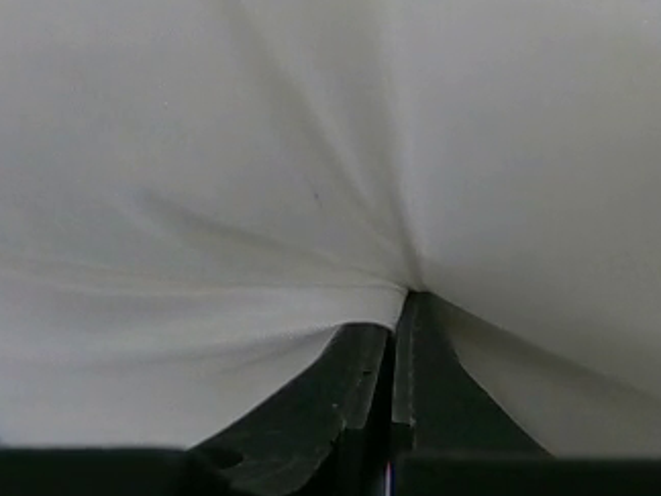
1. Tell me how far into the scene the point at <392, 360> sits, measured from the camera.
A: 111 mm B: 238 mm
A: 111 mm
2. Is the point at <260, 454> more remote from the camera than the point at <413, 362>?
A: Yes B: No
B: No
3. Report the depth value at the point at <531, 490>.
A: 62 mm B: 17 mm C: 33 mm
C: 33 mm
